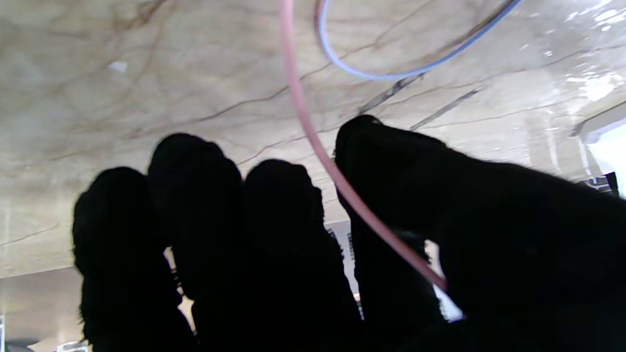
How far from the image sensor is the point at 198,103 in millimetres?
136

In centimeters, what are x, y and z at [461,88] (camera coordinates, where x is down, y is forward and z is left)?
(-4.6, 17.3, -7.8)

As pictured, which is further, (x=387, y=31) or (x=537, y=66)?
(x=537, y=66)

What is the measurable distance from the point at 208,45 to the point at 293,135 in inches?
3.21

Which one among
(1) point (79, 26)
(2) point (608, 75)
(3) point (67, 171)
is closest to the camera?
(1) point (79, 26)

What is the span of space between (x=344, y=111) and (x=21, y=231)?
9.23 inches

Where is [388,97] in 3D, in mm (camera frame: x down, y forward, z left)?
(-39, 164, -38)

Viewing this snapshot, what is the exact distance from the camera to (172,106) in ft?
0.438

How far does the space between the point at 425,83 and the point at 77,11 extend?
138mm

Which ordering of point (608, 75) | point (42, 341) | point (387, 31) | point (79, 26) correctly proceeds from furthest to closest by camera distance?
1. point (42, 341)
2. point (608, 75)
3. point (387, 31)
4. point (79, 26)

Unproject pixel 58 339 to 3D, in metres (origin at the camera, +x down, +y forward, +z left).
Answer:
(0.181, 0.374, 0.282)

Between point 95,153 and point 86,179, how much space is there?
34 mm

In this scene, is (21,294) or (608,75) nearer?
(608,75)

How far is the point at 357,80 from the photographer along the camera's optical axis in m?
0.145

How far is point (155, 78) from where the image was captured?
116mm

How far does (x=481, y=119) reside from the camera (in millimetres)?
222

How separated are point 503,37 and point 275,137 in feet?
0.379

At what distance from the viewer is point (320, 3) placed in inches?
3.95

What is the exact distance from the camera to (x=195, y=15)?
9.5 centimetres

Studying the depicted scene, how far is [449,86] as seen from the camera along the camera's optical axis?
168 millimetres

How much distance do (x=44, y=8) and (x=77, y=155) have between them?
0.284ft

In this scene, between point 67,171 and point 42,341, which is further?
point 42,341

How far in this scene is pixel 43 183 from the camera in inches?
6.69
